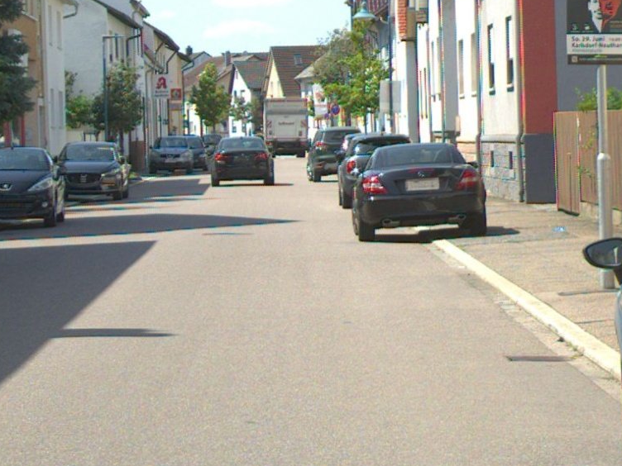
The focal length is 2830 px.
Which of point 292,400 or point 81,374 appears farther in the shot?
point 81,374

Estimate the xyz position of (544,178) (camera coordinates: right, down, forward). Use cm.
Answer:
(428, -99, 5182)

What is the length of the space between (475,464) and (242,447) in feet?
4.00

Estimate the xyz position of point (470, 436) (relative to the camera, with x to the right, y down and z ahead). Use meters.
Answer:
(0.79, 1.00, 14.07)

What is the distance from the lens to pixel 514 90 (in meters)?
59.2

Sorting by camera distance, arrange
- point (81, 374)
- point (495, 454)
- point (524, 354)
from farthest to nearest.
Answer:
point (524, 354) → point (81, 374) → point (495, 454)

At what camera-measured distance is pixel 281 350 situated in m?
19.8

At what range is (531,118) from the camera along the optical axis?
5559 centimetres

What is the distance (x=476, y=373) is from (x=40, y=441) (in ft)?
15.5

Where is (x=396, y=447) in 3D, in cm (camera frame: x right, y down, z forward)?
(41, 102, 1366)

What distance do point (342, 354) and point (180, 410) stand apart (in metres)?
4.04

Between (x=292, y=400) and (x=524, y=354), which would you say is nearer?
(x=292, y=400)

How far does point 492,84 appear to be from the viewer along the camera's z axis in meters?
65.5

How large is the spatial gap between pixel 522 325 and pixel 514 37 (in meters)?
37.3

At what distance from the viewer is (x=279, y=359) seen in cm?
1908

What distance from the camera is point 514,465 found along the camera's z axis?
1304 cm

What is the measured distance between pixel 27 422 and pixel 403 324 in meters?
7.86

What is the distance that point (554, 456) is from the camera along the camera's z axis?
1335 cm

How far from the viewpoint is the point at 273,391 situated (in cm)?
1657

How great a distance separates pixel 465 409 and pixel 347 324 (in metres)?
7.05

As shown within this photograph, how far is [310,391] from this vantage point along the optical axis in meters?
16.7

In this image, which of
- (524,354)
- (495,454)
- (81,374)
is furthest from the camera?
(524,354)
